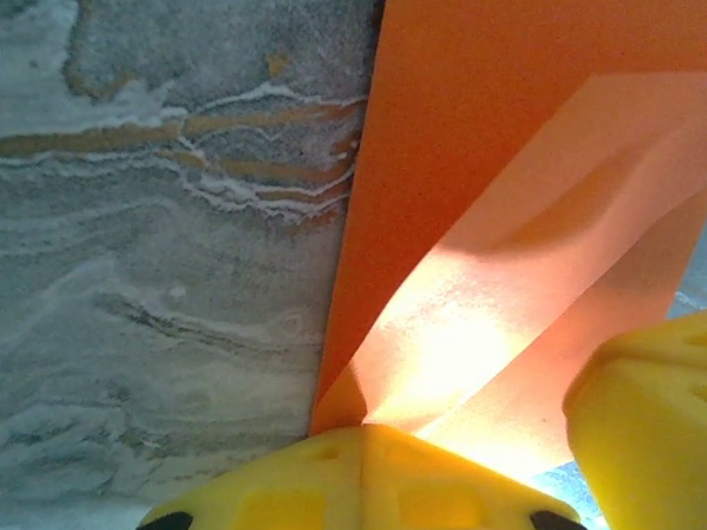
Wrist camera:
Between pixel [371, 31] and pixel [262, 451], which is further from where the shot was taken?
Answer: Pixel [262, 451]
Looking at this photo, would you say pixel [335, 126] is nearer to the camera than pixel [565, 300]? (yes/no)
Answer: Yes
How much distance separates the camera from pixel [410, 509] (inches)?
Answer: Around 2.8 in
